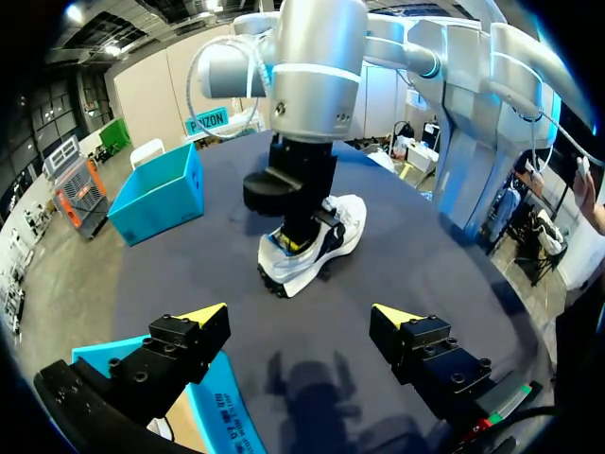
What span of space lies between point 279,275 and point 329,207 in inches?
5.60

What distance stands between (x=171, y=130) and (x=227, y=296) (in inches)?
99.05

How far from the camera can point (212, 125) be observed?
1542 mm

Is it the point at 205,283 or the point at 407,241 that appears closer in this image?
the point at 205,283

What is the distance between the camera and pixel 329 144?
21.6 centimetres

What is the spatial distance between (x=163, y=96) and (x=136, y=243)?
7.395 ft

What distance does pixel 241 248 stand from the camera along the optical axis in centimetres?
45.1

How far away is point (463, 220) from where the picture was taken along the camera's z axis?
0.689 metres

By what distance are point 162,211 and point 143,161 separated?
2056mm

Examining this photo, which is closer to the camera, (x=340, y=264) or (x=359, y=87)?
(x=340, y=264)

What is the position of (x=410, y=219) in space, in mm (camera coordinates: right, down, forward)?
(291, -31, 473)

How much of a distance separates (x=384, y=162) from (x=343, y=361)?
6.672 ft

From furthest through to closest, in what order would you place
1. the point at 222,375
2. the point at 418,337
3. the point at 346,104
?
the point at 222,375 → the point at 346,104 → the point at 418,337

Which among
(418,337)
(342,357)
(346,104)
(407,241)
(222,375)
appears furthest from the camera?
(407,241)

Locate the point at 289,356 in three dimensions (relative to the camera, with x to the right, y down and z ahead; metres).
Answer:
(-0.018, 0.202, 0.280)

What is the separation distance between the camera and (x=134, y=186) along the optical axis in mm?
590

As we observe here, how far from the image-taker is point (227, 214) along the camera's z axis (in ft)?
1.787

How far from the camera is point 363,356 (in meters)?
0.269

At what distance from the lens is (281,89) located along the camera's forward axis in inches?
6.42

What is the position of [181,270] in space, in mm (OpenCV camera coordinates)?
(-285, 94, 413)

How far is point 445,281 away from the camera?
33.8 centimetres

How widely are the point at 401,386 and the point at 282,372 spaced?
197 millimetres
